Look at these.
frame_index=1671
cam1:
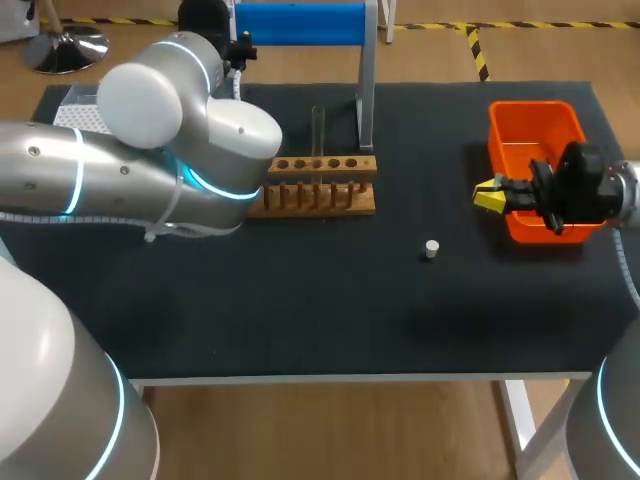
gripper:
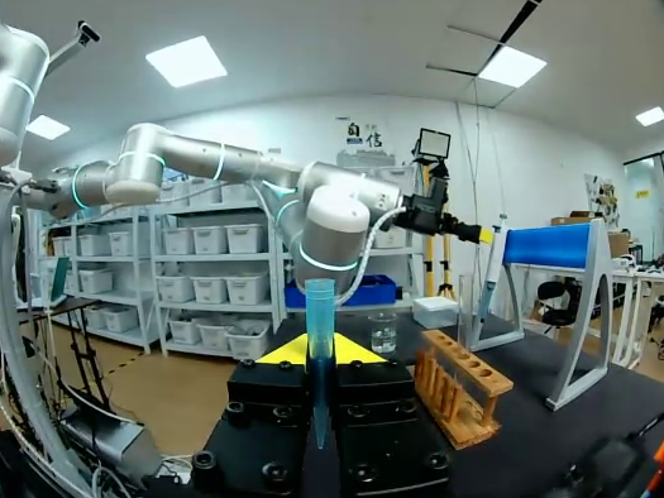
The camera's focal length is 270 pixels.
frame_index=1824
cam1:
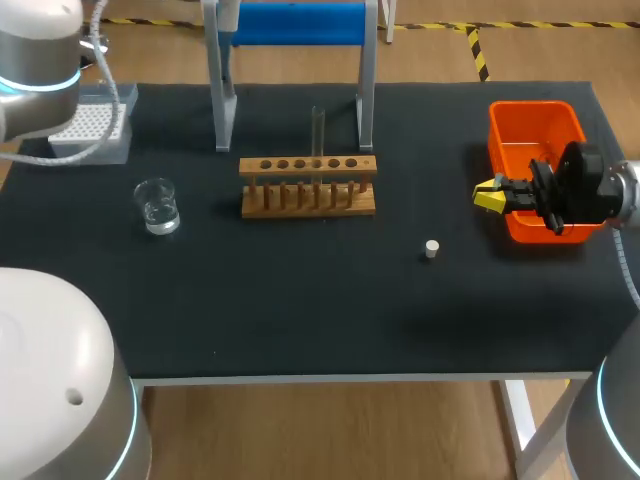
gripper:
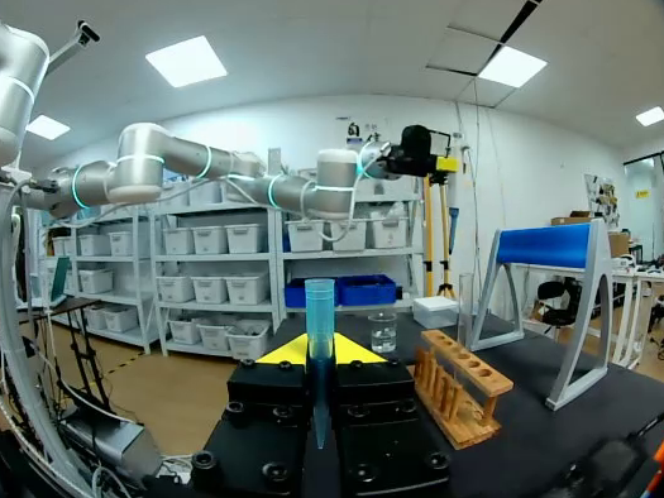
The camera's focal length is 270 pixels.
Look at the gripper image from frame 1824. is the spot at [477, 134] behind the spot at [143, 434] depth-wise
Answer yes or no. Yes
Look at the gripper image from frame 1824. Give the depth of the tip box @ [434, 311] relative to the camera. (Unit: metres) Looking through the camera, the tip box @ [434, 311] is about 0.70 metres away.
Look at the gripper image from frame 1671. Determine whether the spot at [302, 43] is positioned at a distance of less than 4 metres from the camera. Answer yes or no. Yes
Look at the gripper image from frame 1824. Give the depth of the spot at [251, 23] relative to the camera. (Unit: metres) The photo places the spot at [251, 23] at a depth of 1.37 metres.
